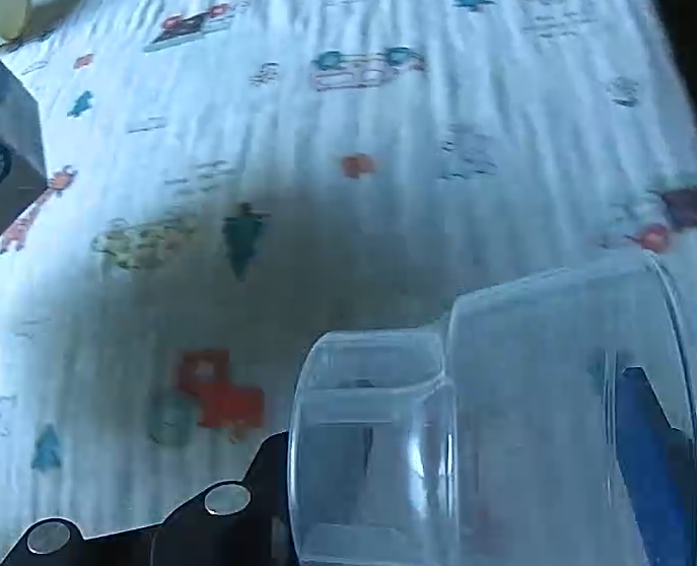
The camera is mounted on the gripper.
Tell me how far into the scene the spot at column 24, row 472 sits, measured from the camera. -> ~20.6 cm
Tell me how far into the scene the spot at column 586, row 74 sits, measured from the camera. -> ~22.7 cm
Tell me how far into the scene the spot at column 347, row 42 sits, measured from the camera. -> ~27.2 cm
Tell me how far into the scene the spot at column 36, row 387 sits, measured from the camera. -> ~22.2 cm
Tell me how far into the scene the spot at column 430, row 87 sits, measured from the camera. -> ~24.5 cm
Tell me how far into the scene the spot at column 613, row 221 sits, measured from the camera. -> ~19.3 cm
